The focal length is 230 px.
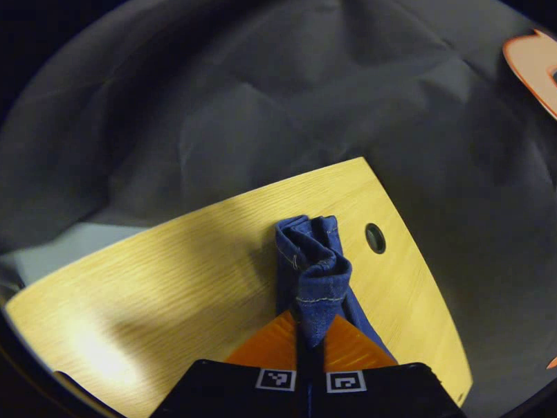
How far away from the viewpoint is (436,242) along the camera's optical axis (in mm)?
435

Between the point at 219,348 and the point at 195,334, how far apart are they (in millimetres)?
26

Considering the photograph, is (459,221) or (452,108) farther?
(459,221)

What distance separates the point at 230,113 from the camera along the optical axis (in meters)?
0.496

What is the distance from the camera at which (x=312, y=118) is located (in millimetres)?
474

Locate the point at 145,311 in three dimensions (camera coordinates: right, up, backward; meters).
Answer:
(-0.111, -0.090, -0.137)

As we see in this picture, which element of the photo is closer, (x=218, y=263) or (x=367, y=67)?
(x=218, y=263)

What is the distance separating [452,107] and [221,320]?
52.5cm

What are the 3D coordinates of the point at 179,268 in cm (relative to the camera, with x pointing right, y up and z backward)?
(-8.8, -5.7, -17.3)

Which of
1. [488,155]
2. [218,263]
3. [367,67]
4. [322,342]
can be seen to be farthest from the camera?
[367,67]

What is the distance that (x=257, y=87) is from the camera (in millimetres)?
444

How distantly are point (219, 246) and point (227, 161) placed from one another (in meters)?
0.436

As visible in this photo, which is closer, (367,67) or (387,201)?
(367,67)

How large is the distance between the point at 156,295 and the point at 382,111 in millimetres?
512

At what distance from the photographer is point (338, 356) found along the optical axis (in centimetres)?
7.6

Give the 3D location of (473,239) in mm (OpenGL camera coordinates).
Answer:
(433, -75, -349)

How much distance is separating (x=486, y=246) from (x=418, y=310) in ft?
0.761

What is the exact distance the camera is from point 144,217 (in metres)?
0.798

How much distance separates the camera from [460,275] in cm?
40.0

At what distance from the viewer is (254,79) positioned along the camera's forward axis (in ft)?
1.410

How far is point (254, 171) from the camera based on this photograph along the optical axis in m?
0.601

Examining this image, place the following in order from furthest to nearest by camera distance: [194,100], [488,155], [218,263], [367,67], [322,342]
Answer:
[194,100] → [367,67] → [488,155] → [218,263] → [322,342]

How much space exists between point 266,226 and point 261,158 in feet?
1.193
